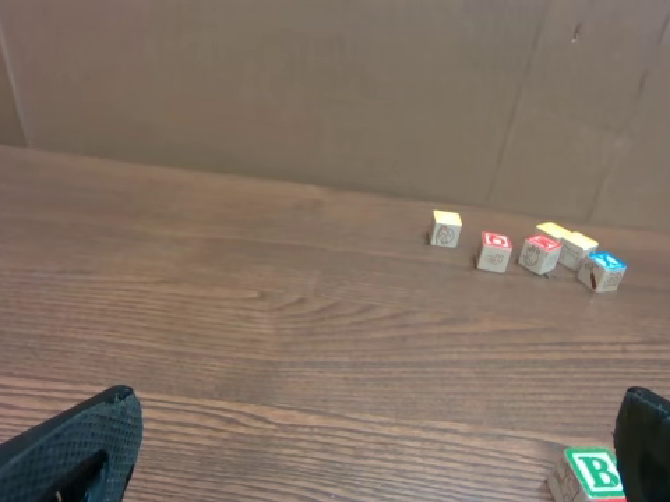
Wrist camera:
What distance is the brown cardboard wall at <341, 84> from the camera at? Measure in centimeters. The depth is 57.1cm.
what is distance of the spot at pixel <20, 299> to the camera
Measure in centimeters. Close to 37.4cm.
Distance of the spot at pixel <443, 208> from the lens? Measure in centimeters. Estimated at 60.2cm.
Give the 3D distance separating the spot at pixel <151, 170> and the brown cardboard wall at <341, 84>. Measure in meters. My estimate is 0.273m.
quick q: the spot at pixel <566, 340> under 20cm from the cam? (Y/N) N.
